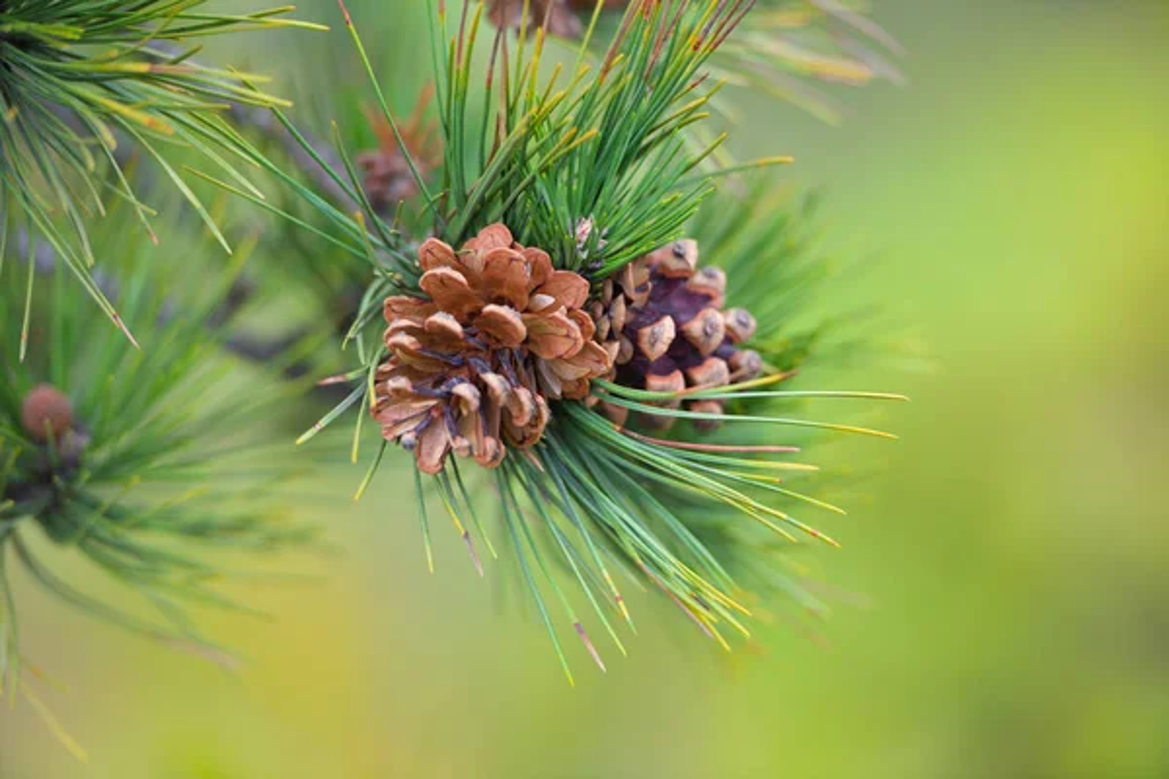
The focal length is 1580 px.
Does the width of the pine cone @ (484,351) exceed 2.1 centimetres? Yes.
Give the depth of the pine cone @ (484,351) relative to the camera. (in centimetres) 30.0
